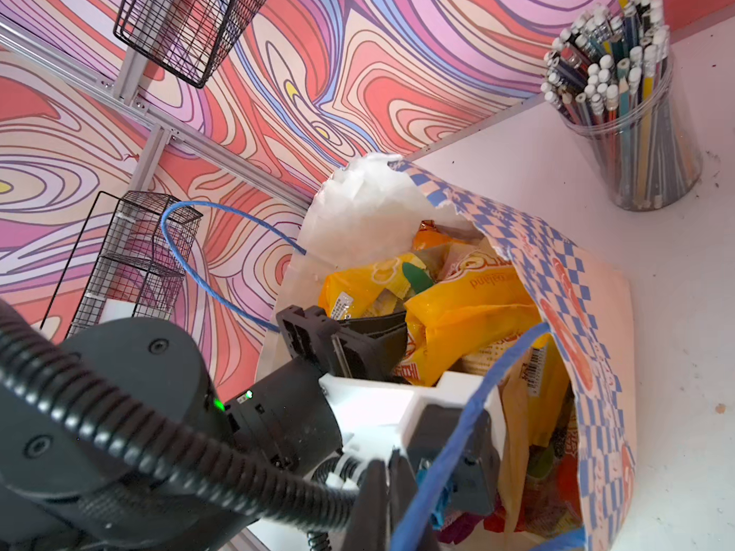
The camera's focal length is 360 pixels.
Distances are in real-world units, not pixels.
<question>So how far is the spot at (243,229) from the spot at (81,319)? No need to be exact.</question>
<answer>15 in</answer>
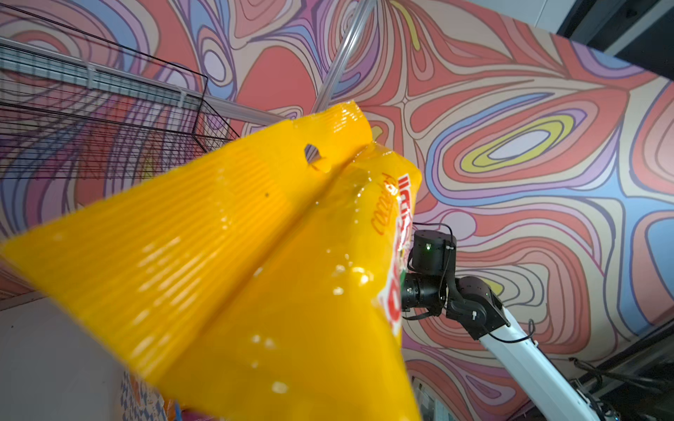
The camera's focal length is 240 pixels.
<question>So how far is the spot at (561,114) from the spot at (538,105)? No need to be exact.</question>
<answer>2 in</answer>
